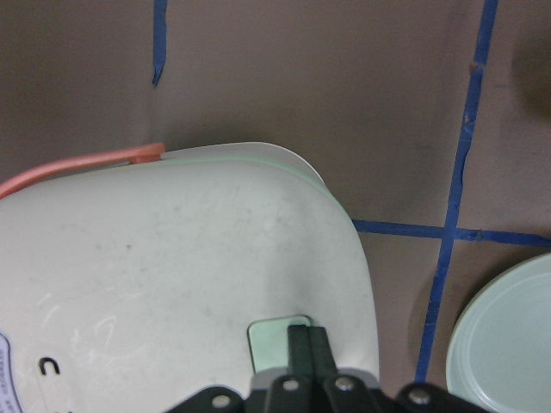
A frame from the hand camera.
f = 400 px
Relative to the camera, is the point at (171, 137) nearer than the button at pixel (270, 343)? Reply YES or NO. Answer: NO
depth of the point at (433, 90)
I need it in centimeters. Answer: 30.3 centimeters
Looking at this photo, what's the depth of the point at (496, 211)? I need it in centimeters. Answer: 32.3 centimeters
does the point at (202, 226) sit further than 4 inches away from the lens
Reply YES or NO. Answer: YES
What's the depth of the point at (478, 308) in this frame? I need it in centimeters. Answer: 32.6 centimeters
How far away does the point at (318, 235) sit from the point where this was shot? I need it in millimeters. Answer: 149 millimeters
